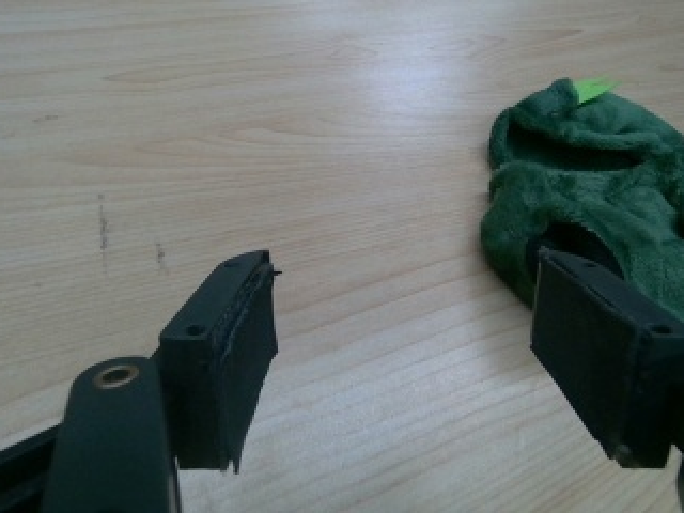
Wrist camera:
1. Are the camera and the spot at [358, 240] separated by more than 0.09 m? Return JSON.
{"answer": true}
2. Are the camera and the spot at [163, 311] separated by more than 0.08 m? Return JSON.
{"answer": true}
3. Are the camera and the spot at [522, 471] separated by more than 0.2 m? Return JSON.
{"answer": false}
